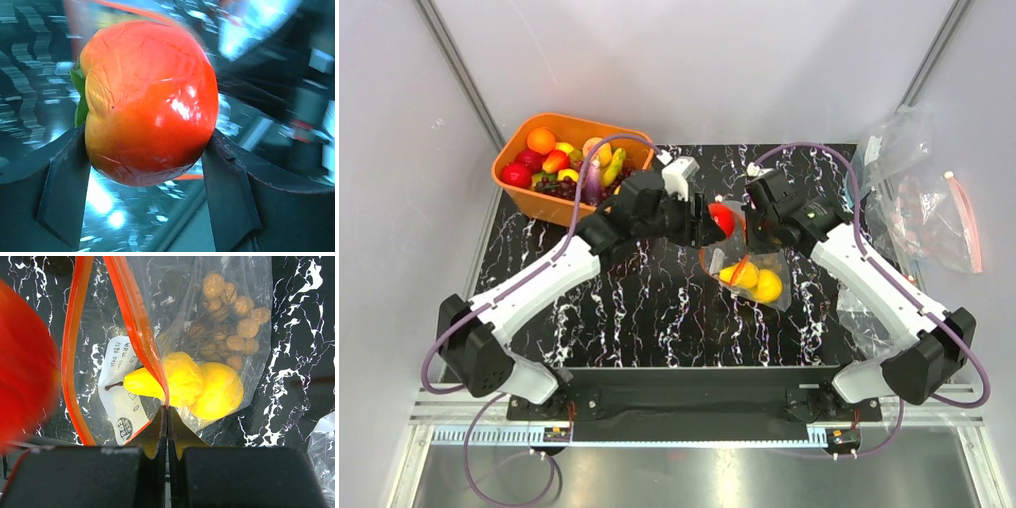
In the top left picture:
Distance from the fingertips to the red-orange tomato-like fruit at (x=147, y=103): 0.05 meters.
